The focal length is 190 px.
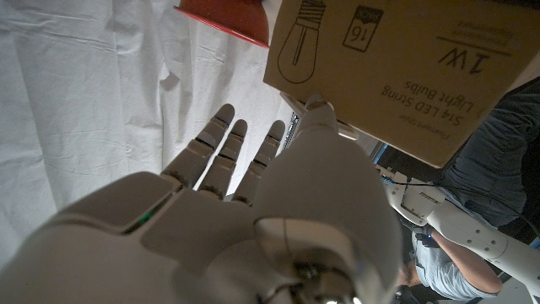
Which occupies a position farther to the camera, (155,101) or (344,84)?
(155,101)

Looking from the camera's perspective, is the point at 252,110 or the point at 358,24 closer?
the point at 358,24

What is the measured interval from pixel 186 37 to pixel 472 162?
1562mm

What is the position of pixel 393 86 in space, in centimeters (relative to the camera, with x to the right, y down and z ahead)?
(8.3, -4.2, 12.1)

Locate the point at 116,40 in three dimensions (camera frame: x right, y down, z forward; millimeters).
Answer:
(-420, -300, 523)

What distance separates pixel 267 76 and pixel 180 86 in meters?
0.63

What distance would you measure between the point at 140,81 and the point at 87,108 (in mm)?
160

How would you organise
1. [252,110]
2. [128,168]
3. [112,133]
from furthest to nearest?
[252,110]
[128,168]
[112,133]

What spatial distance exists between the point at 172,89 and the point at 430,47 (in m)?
0.72

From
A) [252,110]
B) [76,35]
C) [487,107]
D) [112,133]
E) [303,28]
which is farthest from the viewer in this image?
[252,110]

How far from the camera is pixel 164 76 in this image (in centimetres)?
63.6

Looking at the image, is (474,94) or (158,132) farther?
(158,132)

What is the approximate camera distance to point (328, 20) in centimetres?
13.2

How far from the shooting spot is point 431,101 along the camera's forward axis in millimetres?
113

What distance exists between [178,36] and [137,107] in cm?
26.0

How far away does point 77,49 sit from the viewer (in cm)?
47.1

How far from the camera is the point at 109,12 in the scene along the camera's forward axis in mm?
487

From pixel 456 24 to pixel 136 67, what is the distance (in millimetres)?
724

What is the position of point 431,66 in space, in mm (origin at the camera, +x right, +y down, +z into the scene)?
(97, -49, 110)

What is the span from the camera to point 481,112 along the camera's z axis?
10.4 cm

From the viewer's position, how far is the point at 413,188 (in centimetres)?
40.7

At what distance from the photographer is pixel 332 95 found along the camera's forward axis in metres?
0.14

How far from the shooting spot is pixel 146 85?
24.31 inches
